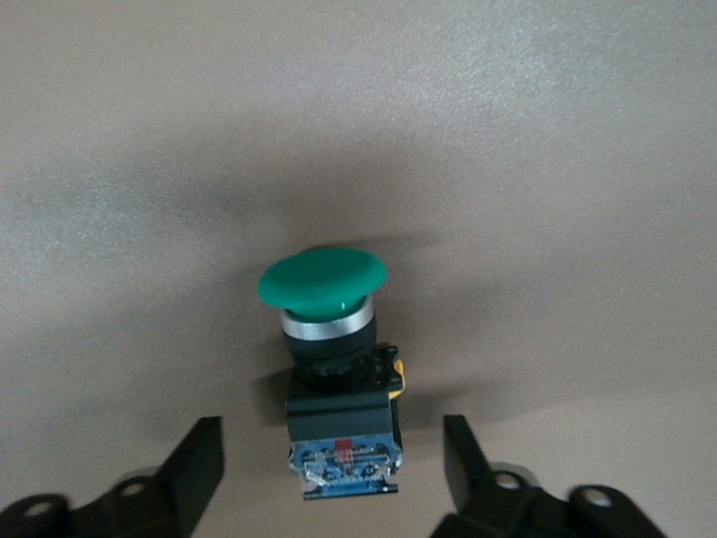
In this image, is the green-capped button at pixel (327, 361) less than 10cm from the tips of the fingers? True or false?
True

